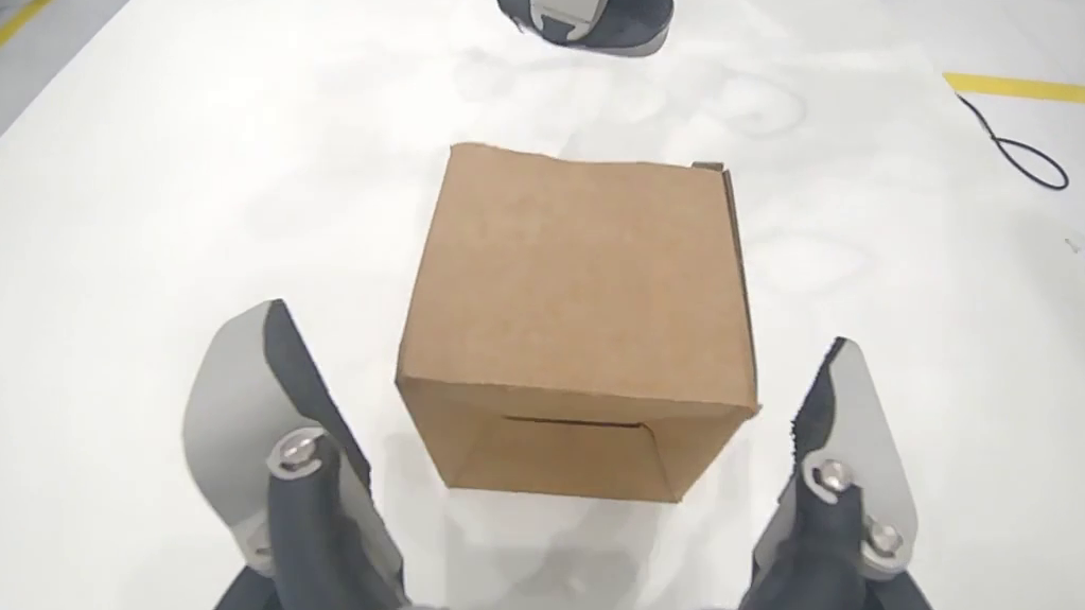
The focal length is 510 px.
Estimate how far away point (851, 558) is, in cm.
7.6
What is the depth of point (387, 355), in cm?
19.9
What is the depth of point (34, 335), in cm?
19.3
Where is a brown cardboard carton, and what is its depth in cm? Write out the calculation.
Position in the image: (576, 347)
Opposite edges: (409, 311), (750, 336)
Size in the image = sqrt((750 - 409)**2 + (336 - 311)**2) = 342 px
Real size ~ 7.5 cm
Distance from the camera = focal length * real size / size in the image = 510 * 7.5 / 342 = 11.2 cm
